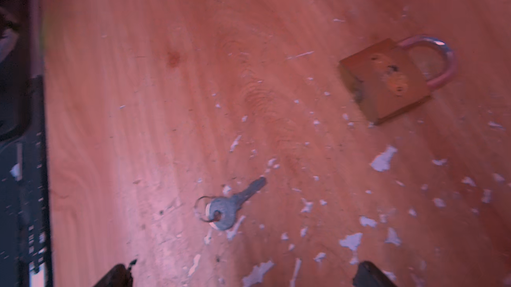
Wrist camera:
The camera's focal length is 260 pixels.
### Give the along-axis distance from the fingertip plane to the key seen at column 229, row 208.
Around 7.1 cm.

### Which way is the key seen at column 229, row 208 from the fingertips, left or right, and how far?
Left: 0.7 cm.

